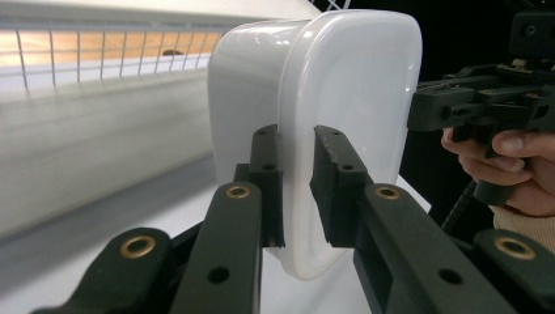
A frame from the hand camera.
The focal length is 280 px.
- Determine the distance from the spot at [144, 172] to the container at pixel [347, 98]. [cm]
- 24.8 cm
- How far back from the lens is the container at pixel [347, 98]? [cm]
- 15.4 cm
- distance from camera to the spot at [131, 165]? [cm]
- 30.8 cm
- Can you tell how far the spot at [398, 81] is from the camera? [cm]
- 18.3 cm
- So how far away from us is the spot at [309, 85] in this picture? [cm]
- 10.7 cm
